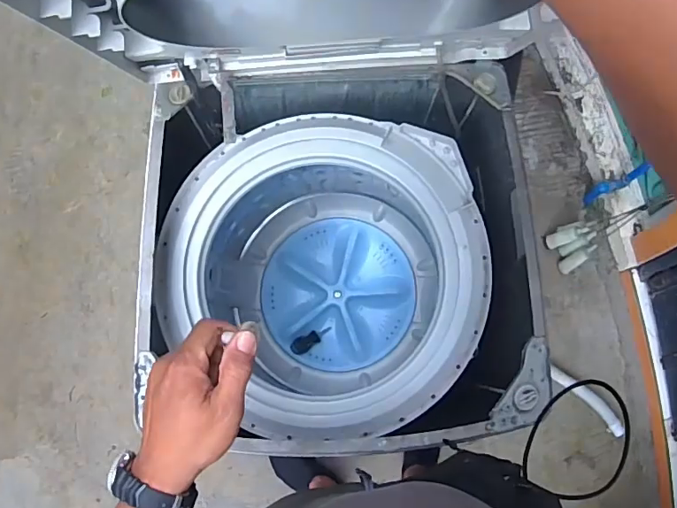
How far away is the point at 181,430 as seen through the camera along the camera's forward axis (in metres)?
0.372

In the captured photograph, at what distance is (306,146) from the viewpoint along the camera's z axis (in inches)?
31.54

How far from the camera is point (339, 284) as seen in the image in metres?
1.184

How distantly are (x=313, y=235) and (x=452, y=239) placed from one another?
52.9 centimetres

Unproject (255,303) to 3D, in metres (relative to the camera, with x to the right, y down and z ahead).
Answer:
(-0.176, 0.108, 1.161)

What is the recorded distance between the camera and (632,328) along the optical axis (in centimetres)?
141.8

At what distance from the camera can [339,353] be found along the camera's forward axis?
1.150 metres

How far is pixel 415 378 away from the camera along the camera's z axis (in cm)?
72.8

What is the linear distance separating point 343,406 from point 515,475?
269 mm

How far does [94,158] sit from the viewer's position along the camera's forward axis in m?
1.553

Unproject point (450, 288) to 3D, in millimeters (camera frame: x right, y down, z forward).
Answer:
(154, 50, 743)

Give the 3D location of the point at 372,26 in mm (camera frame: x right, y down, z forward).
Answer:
(44, -272, 618)

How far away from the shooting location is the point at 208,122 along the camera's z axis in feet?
2.719

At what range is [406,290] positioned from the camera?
116.5 centimetres
